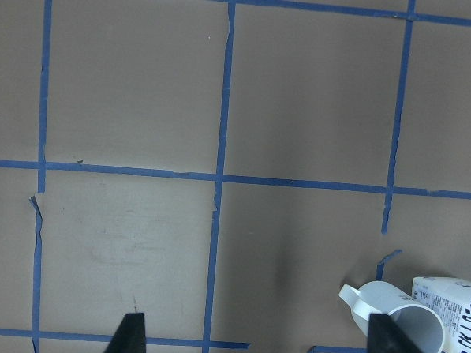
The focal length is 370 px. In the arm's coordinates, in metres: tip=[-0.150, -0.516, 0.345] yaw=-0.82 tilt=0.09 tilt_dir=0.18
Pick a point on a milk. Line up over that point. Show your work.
Milk: at (447, 308)
Where the gripper would land: (224, 222)
Error right in the image ≈ 0.274 m
Error up in the image ≈ -0.105 m
Image right, in the arm's axes = (cos(yaw), sin(yaw)) = (cos(-0.82), sin(-0.82)) = (0.682, -0.731)
Image up, in the arm's axes = (-sin(yaw), cos(yaw)) = (0.731, 0.682)
Move = error right × image right + error up × image up = 0.274 × (0.682, -0.731) + (-0.105) × (0.731, 0.682) = (0.110, -0.272) m
New position = tip + move = (-0.150, -0.516) + (0.110, -0.272) = (-0.040, -0.788) m
Length of the move = √(0.110² + (-0.272)²) = 0.293 m
Already lined up (within 0.02 m)? 0.293 ≥ 0.02, so no
